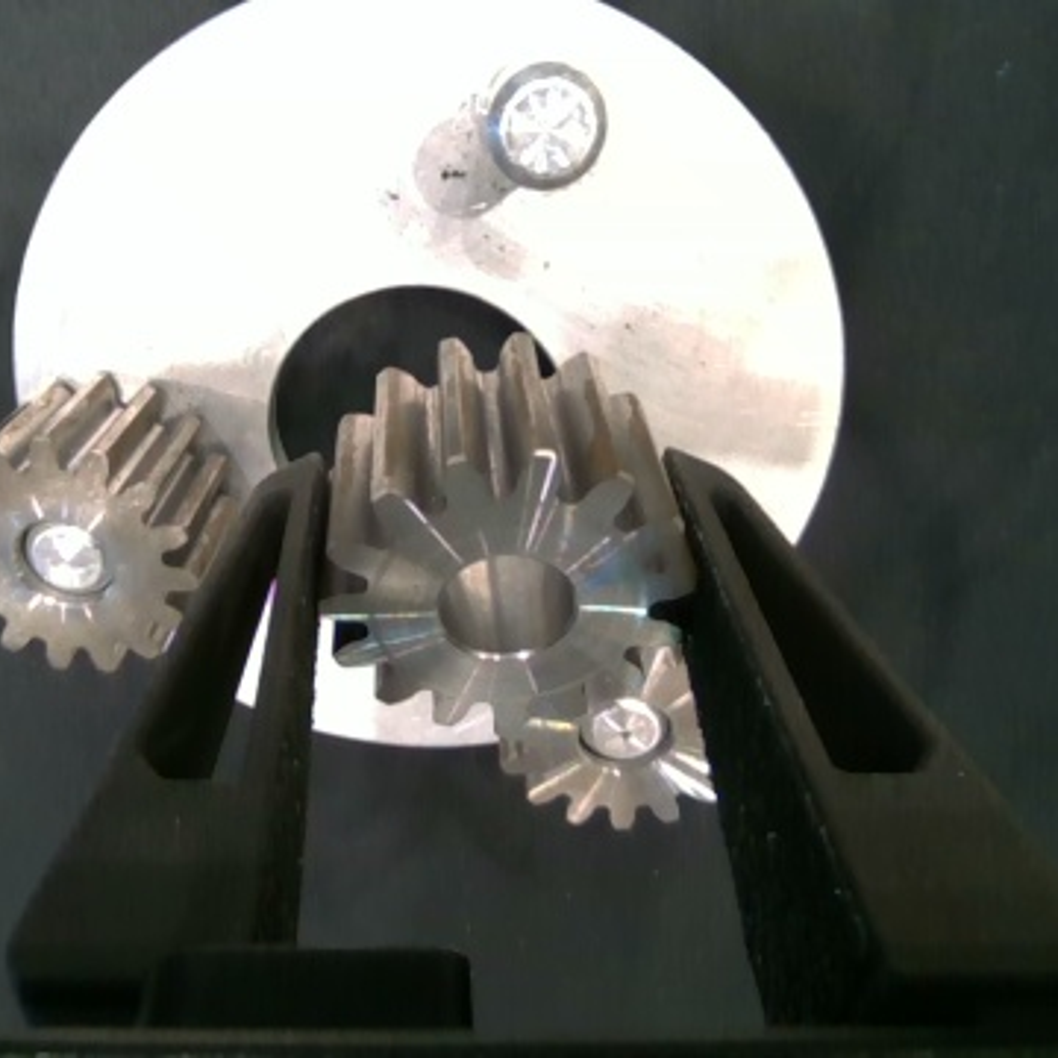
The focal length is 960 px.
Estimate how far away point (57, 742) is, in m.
0.210
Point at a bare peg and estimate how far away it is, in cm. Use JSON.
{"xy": [542, 124], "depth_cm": 13.3}
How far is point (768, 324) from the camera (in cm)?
15.1
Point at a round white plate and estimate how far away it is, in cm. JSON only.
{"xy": [683, 295], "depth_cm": 14.9}
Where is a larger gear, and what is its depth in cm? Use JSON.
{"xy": [498, 559], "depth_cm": 10.9}
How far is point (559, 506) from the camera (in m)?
0.100
